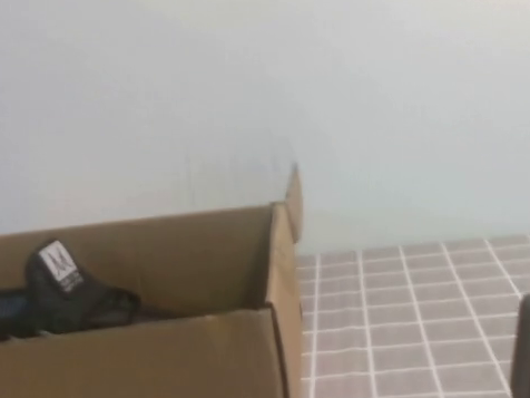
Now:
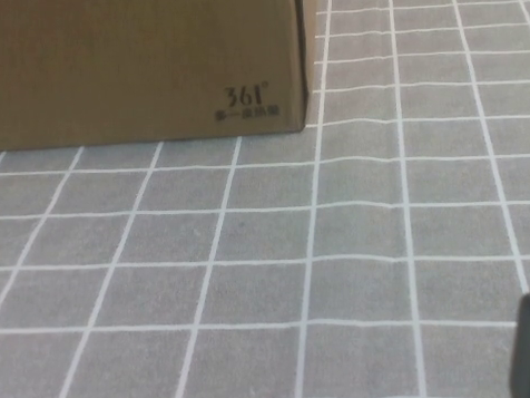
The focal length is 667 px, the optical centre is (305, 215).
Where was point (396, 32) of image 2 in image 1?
[376, 373]
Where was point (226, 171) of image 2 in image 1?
out of view
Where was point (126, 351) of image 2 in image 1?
out of view
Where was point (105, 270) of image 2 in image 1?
out of view
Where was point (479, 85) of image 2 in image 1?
out of view
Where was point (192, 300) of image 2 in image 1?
out of view
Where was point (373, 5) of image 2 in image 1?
[353, 344]
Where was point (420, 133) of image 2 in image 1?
out of view
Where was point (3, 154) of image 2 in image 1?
out of view
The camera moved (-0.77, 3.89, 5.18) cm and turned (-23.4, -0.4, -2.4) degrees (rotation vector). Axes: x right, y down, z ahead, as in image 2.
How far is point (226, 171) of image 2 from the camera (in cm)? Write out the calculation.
Same point in image 1: out of view, so can't triangulate
Depth by eye ≈ 38.0 cm
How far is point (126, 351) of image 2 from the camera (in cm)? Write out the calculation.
Same point in image 1: out of view, so can't triangulate
Depth by eye ≈ 28.8 cm
